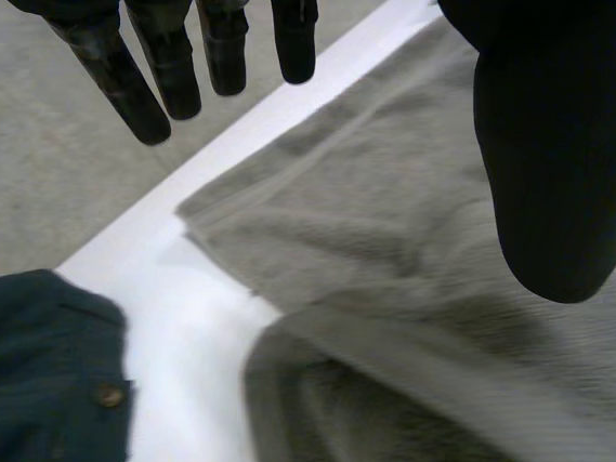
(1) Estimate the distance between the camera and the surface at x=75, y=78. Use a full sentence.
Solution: The surface at x=75, y=78 appears at a camera distance of 58.5 centimetres.
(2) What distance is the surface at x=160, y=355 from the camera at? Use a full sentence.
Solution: The camera is separated from the surface at x=160, y=355 by 32.3 centimetres.
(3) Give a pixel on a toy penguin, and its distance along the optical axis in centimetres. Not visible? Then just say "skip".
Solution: skip
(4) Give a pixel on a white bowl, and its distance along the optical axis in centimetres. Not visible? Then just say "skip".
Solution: skip
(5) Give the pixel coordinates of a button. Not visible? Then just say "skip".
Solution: x=109, y=394
